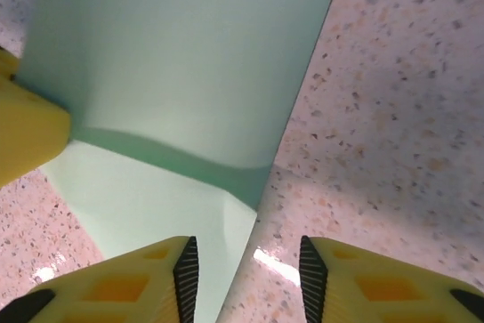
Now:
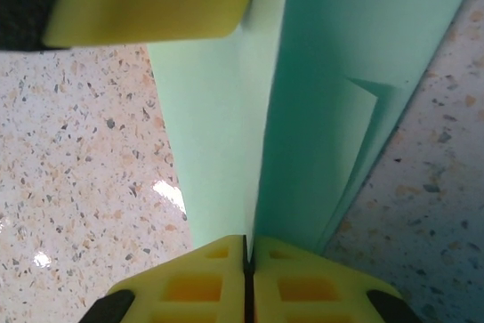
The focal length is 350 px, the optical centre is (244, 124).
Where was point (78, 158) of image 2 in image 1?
[70, 227]
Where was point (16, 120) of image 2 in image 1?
[19, 202]
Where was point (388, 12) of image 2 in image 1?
[241, 135]
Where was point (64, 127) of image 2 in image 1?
[56, 206]
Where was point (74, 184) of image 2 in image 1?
[70, 245]
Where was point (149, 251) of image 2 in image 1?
hidden
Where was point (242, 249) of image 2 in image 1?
on the gripper
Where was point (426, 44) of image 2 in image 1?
[264, 155]
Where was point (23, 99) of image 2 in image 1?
[22, 186]
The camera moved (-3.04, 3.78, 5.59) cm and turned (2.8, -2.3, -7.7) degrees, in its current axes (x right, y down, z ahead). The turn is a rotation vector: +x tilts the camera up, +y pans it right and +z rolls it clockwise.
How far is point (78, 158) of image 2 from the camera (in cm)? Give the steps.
Same point in image 1: (70, 227)
Lens distortion: small
With the camera's turn undone = (70, 227) rotated by (-2.8, 2.3, 7.7) degrees = (72, 220)
Disparity in y = 220 − 158 = 62 px
Pixels from centre = 220 − 124 = 96 px
Depth = (focal length × move down − pixels from centre × move ahead) / disparity = (350 × 3.78 − 96 × 5.59) / 62 = (1323 − 536.64) / 62 = 786.36 / 62 = 12.7 cm
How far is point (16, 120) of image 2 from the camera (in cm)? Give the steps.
Same point in image 1: (19, 202)
Lens distortion: small
With the camera's turn undone = (19, 202) rotated by (-2.8, 2.3, 7.7) degrees = (27, 188)
Disparity in y = 188 − 120 = 68 px
Pixels from centre = 188 − 124 = 64 px
Depth = (focal length × move down − pixels from centre × move ahead) / disparity = (350 × 3.78 − 64 × 5.59) / 68 = (1323 − 357.76) / 68 = 965.24 / 68 = 14.2 cm
